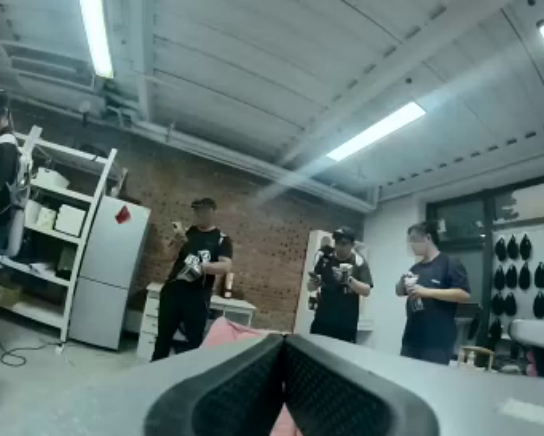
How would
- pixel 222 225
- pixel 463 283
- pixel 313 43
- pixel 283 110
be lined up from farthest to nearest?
pixel 222 225 → pixel 283 110 → pixel 313 43 → pixel 463 283

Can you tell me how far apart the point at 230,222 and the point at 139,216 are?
126.6cm

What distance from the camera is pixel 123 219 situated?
2257mm

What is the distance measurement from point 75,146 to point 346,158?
3724 mm

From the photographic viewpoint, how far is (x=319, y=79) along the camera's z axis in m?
2.047

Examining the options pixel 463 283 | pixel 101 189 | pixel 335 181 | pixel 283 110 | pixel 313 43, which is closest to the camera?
pixel 463 283

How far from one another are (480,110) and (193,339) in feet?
11.246

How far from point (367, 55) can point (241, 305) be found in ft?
9.258

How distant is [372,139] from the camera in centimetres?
217.8

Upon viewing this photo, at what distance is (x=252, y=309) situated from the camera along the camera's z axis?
2.676m

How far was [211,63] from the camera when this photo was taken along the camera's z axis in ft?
6.794

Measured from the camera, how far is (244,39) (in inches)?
69.12

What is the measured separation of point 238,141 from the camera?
339.1 cm

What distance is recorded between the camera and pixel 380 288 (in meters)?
3.473

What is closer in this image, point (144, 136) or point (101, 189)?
point (101, 189)

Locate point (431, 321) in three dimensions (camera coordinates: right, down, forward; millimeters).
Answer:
(1070, 707, 1372)

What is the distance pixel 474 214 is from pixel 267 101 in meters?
3.054

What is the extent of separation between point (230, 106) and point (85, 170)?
1931 mm

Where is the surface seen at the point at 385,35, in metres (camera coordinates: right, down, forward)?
(0.854, -1.387, 1.459)

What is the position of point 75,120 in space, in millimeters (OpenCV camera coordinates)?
(-2675, -1309, 2628)

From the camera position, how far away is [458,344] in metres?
2.365

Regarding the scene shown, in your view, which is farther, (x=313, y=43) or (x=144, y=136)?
(x=144, y=136)
